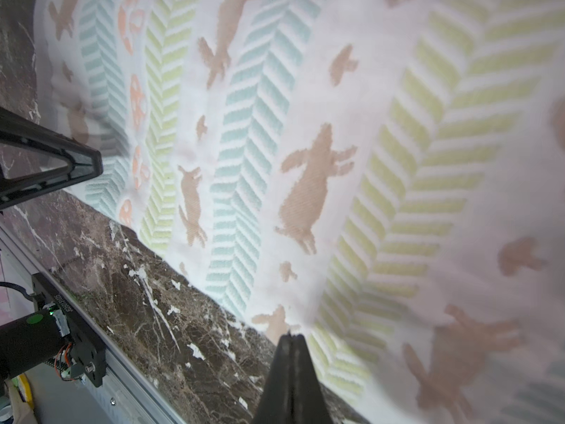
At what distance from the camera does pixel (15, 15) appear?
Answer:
10.6 inches
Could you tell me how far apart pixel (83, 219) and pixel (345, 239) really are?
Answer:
12.1 inches
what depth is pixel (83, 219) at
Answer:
10.7 inches
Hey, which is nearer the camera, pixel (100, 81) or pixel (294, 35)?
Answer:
Pixel (294, 35)
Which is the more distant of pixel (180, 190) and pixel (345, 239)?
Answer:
Pixel (180, 190)
